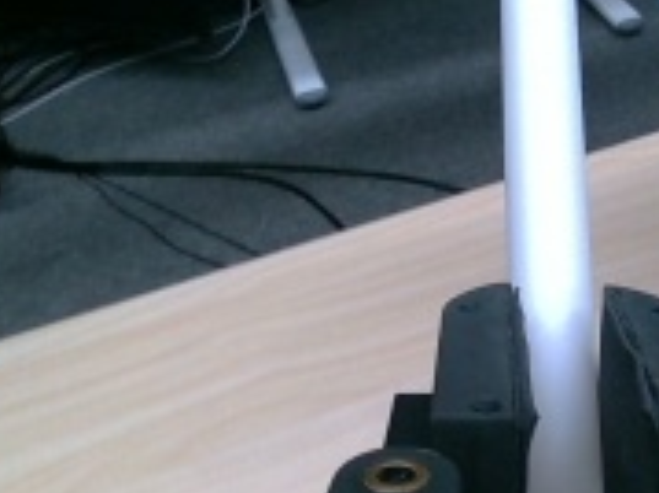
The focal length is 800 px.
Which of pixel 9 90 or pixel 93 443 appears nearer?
pixel 93 443

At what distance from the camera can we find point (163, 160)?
66.61 inches

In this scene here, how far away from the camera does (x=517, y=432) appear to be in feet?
0.244

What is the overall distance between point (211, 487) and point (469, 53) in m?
1.623

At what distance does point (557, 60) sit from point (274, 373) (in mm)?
287

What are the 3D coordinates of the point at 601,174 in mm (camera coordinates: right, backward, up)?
(164, -463, 44)

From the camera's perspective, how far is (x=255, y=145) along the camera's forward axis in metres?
1.681

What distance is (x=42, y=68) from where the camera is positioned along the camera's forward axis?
80.68 inches

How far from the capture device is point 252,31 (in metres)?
2.054

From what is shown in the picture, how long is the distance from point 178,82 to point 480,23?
27.93 inches

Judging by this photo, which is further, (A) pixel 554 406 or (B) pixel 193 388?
(B) pixel 193 388

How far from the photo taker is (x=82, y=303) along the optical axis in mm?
1409

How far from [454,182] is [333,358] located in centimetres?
113.5

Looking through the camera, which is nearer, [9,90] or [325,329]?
[325,329]

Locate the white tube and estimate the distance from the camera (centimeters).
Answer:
(550, 207), 11.7 centimeters

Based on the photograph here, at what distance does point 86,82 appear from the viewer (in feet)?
6.480

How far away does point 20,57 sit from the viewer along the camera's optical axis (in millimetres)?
2101

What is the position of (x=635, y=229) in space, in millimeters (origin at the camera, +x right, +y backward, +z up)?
(170, -425, 10)
